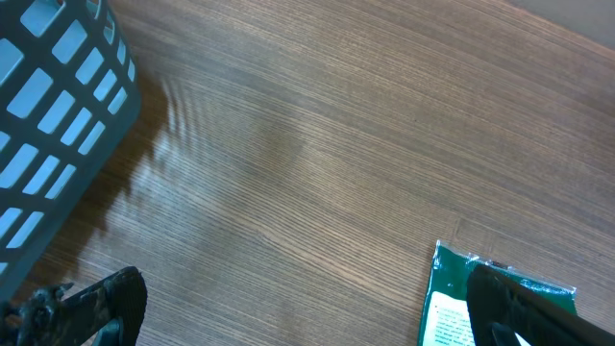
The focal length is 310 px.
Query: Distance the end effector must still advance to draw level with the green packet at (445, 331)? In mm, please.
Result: 104 millimeters.
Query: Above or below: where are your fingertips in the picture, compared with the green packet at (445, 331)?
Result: Above.
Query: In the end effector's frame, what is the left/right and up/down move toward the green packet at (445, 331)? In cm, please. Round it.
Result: Right by 11 centimeters; down by 16 centimeters.
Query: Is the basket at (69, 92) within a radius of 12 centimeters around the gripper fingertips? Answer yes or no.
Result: No.
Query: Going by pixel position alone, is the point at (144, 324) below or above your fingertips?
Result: Below.
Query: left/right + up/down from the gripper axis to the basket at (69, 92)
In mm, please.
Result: Left by 143 millimeters; up by 34 millimeters.
